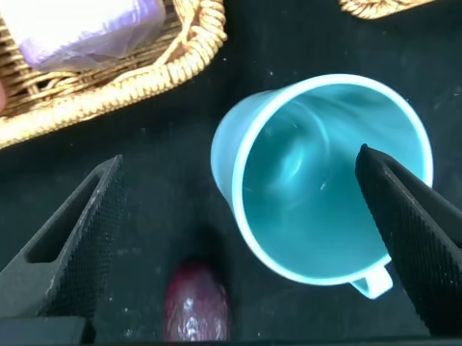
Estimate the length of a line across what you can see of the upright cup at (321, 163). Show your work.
Real size ≈ 7.6 cm
Endpoints: (278, 273), (356, 75)
Size in the image = √((356 − 278)² + (273 − 75)²) = 213 px
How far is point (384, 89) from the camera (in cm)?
10.8
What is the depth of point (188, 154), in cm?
19.7
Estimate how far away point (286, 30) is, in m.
0.194
